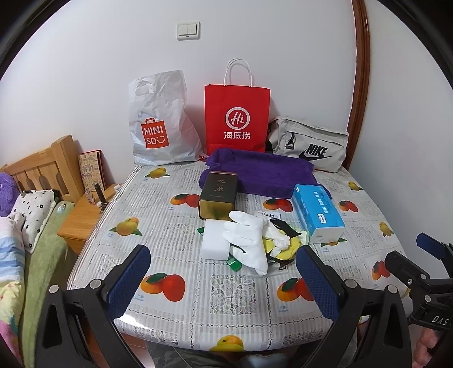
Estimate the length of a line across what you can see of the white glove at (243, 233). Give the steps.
Real size ≈ 9.4 cm
Opposite edges: (243, 212), (245, 265)
Size in pixels = sqrt((245 - 243)^2 + (265 - 212)^2) = 53 px
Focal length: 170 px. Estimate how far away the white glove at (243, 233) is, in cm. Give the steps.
Distance from the camera = focal length * real size / size in pixels = 170 * 9.4 / 53 = 30.2 cm
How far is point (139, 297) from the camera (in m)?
0.243
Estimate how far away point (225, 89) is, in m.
0.498
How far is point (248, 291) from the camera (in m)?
0.267
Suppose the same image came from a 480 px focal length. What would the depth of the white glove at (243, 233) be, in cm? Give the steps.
Distance from the camera = focal length * real size / size in pixels = 480 * 9.4 / 53 = 85.1 cm
